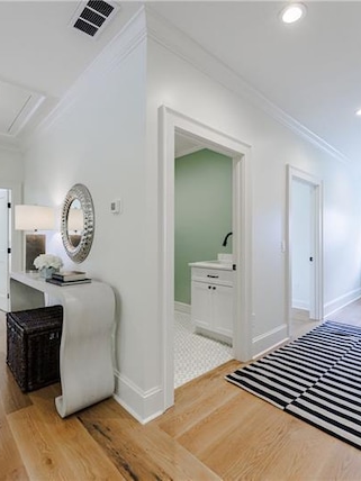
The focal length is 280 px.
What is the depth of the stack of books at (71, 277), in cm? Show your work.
Edges: (46, 281), (87, 276)
Actual size: about 34.3 cm
Size in pixels = sqrt((87 - 46)^2 + (281 - 276)^2) = 41 px
Distance from the camera = focal length * actual size / size in pixels = 280 * 34.3 / 41 = 234.2 cm
